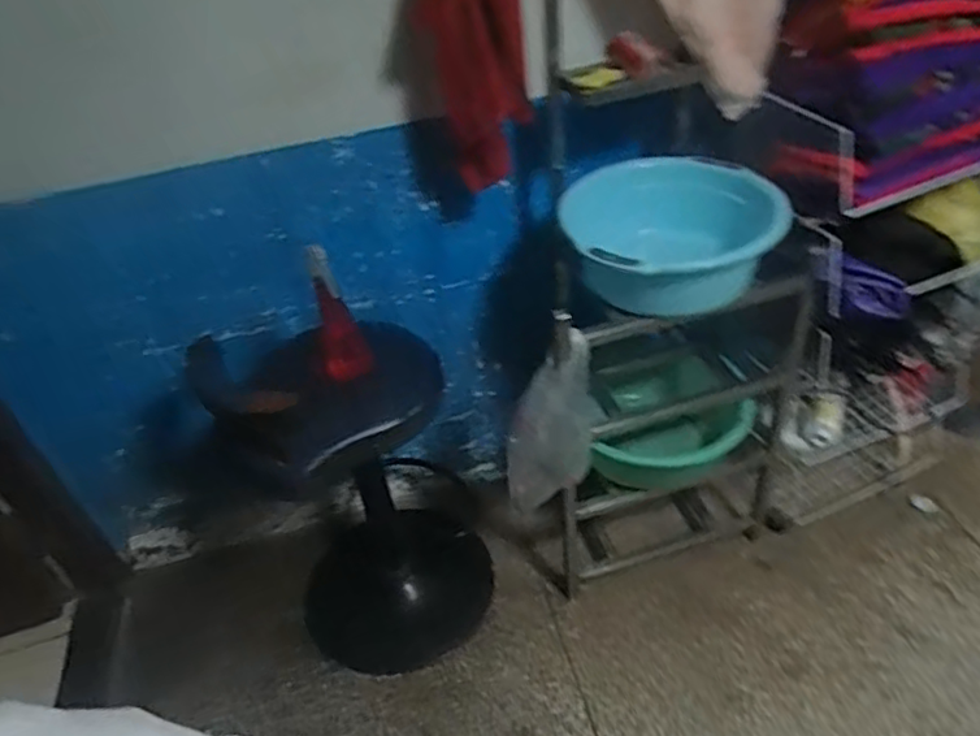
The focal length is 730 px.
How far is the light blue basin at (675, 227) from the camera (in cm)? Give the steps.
Edge pixels: (557, 220), (794, 220)
Real size ≈ 37.9 cm
Apparent size = 794 − 557 = 237 px
Distance from the camera = focal length × real size ÷ apparent size = 730 × 37.9 ÷ 237 = 116.7 cm
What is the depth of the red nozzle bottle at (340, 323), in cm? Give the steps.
Edge pixels: (318, 245), (341, 382)
Real size ≈ 24.1 cm
Apparent size = √((341 − 318)² + (382 − 245)²) = 139 px
Distance from the camera = focal length × real size ÷ apparent size = 730 × 24.1 ÷ 139 = 126.6 cm
